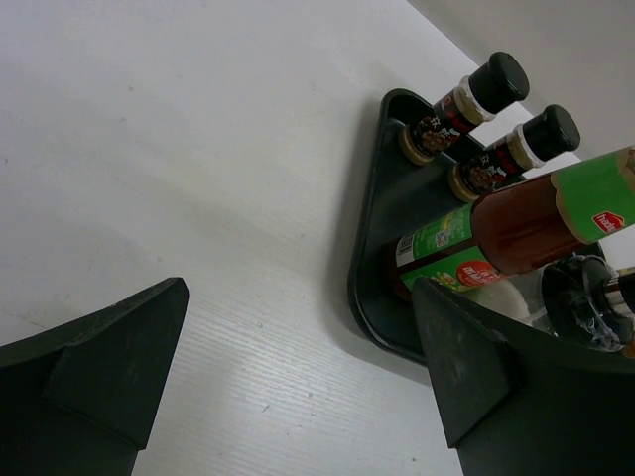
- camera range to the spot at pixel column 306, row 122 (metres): 0.301
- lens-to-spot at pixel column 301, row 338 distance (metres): 0.236
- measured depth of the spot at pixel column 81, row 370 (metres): 0.085
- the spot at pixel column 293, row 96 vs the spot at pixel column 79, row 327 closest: spot at pixel column 79, row 327
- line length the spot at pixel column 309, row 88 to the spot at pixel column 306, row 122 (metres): 0.036
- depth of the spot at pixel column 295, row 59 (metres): 0.321
